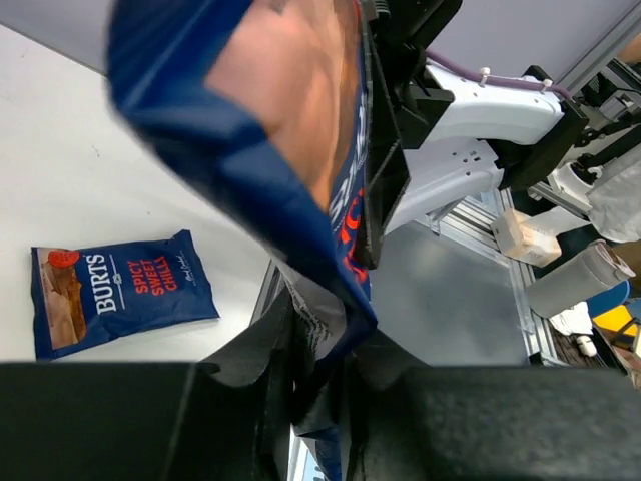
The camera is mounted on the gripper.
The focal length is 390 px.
[request] What's the range from the camera to the surface at <524, 36>?
A: 64.9 cm
B: 45.2 cm
[reply] A
[request] What's the range from the camera to the surface at <218, 237>?
A: 109.8 cm
B: 58.4 cm
C: 31.0 cm
[reply] B
[request] What's the range from the camera to the surface at <109, 169>?
A: 86.9 cm
B: 56.6 cm
C: 133.5 cm
D: 205.0 cm
[reply] B
[request] What's the range from the camera to the surface at <307, 228>?
A: 10.9 cm
B: 6.2 cm
[reply] B
[request] What's the range from the camera to the surface at <547, 231>?
A: 95.7 cm
B: 168.6 cm
C: 297.1 cm
[reply] A
[request] What's the range from the camera to the surface at <65, 309>?
A: 63.1 cm
B: 96.5 cm
C: 41.2 cm
D: 147.6 cm
[reply] C
[request] distance the surface at <65, 309> and the surface at <109, 169>
A: 49.2 cm
B: 23.8 cm
C: 34.2 cm
[reply] B
